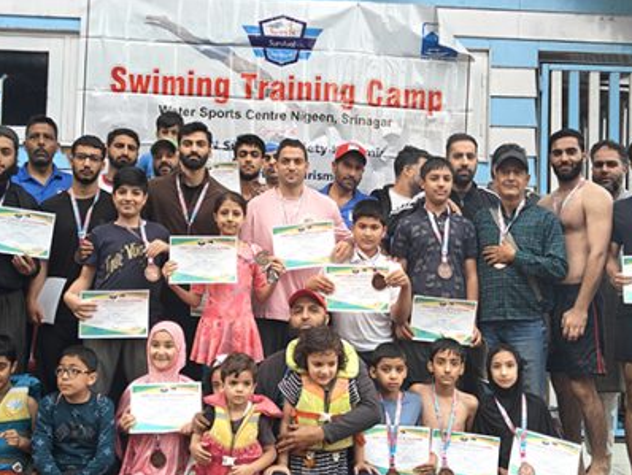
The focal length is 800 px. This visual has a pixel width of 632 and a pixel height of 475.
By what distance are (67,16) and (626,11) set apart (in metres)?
4.31

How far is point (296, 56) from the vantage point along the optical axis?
20.1 feet

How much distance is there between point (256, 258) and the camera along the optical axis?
4.37m

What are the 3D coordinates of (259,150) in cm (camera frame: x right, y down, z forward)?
(-36, -56, 508)

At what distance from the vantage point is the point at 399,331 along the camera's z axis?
444 cm

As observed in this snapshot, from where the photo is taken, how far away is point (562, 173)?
464cm

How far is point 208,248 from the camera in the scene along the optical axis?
4.15 meters

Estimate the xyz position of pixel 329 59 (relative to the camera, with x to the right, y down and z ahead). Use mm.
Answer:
(105, -1372, 6145)

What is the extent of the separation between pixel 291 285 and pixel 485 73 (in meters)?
2.74

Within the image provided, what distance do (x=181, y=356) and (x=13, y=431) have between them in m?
0.90

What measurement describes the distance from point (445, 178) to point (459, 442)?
1424mm

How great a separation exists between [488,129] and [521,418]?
8.68 ft

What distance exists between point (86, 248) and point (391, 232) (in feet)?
5.60

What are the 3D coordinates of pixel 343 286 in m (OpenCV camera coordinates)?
(0.15, 0.26, 4.24)

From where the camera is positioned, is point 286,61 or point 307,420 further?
point 286,61

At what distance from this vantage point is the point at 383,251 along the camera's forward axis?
4.63 m

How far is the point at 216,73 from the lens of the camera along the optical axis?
19.9ft

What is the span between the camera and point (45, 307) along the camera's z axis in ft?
14.7

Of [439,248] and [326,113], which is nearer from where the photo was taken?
[439,248]

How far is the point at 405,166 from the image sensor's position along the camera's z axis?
514 cm

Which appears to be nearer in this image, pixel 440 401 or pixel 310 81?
pixel 440 401
